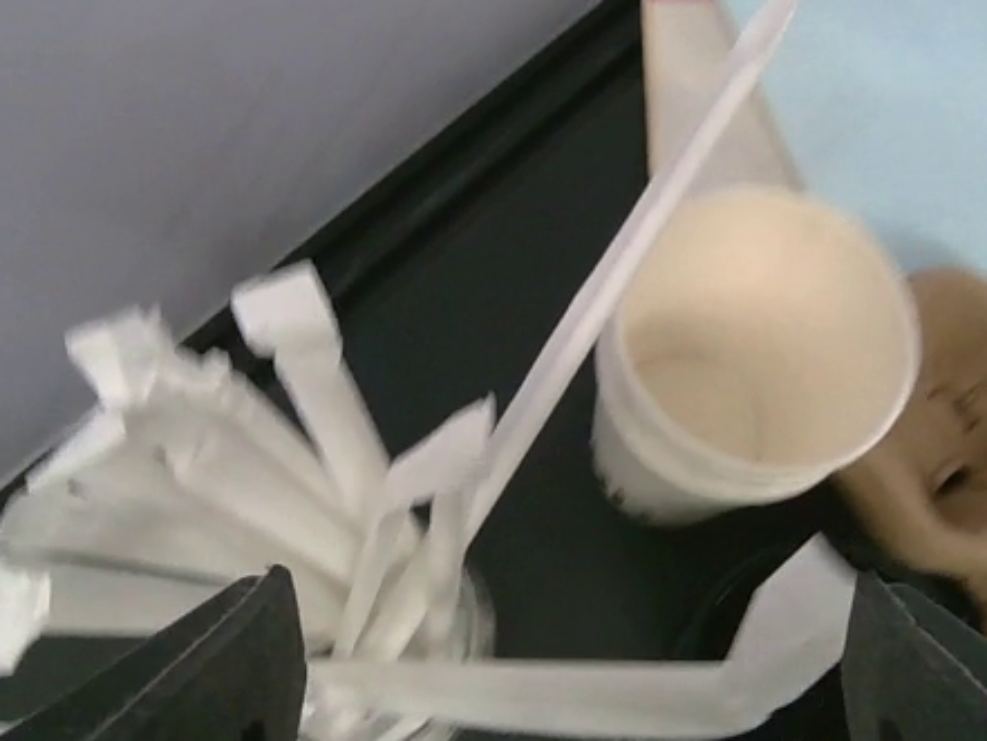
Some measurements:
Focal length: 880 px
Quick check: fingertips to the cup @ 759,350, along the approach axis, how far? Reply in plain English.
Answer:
22.0 cm from the fingertips.
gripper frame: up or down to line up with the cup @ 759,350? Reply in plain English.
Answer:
It's down in the gripper's frame.
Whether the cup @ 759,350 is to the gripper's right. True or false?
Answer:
true
